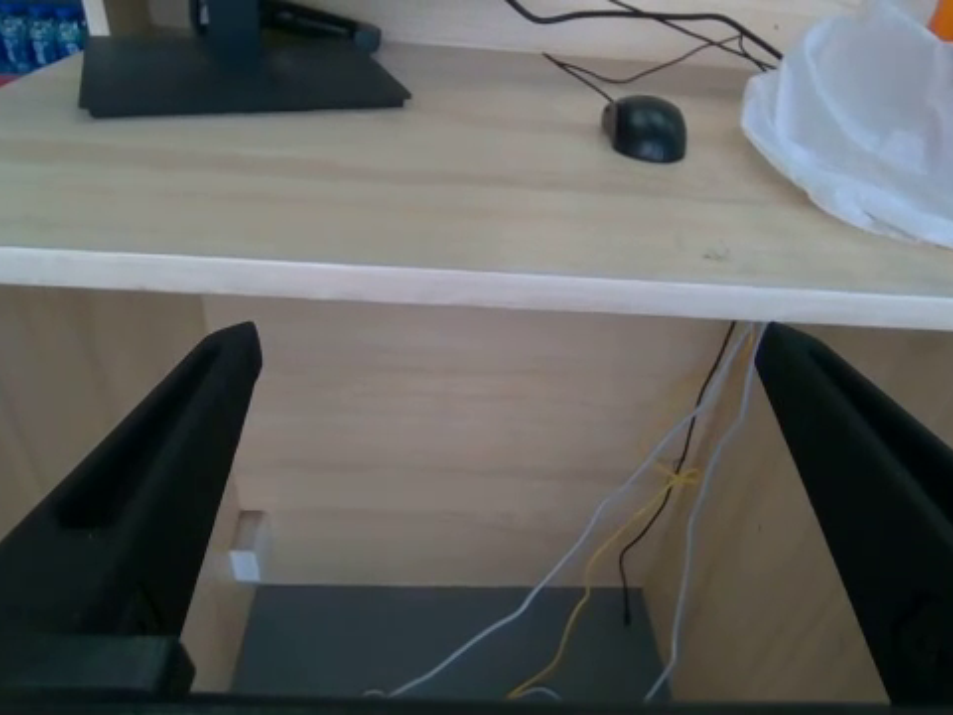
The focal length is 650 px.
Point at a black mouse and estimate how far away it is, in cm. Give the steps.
Location: (646, 130)
Endpoints: (602, 130), (685, 130)
Size in pixels = 685 - 602 = 83 px
Physical size ~ 5.7 cm
Distance from the camera = focal length * physical size / size in pixels = 650 * 5.7 / 83 = 44.6 cm
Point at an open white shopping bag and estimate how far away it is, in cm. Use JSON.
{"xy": [906, 130], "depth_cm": 35.4}
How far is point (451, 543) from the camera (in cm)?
116.8
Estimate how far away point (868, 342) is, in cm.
67.1
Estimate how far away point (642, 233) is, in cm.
34.5
